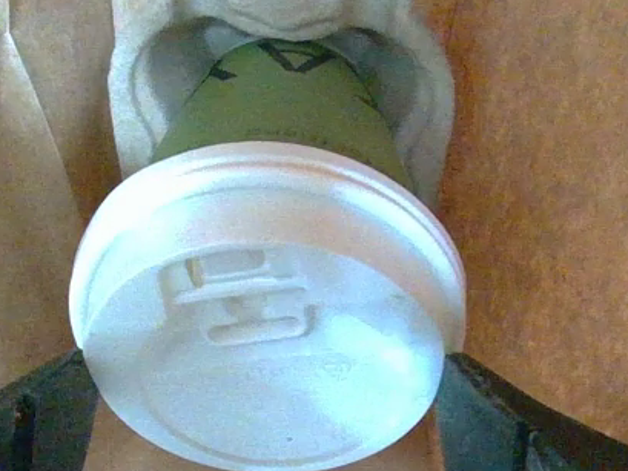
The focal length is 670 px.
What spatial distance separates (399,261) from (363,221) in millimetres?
10

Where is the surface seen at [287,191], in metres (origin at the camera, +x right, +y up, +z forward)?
(-0.005, 0.008, 0.126)

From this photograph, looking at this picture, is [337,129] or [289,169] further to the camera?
[337,129]

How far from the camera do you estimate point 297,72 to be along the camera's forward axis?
0.184 meters

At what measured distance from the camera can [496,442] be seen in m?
0.102

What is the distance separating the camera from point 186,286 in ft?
0.406

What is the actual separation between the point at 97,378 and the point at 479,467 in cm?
7.7

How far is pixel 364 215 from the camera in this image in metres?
0.128

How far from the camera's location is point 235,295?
0.124 metres

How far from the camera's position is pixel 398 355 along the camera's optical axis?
0.435 feet

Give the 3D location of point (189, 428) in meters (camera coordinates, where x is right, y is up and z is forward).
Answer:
(-0.027, -0.043, 0.143)

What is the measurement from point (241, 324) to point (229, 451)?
0.037 metres

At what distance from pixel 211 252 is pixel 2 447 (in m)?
0.046

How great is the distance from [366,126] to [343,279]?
59mm

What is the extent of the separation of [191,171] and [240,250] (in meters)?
0.018

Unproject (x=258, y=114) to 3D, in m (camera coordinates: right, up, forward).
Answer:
(-0.013, 0.028, 0.158)

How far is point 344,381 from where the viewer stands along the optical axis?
0.136m

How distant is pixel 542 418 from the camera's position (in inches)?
3.93

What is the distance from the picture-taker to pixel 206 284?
123 mm
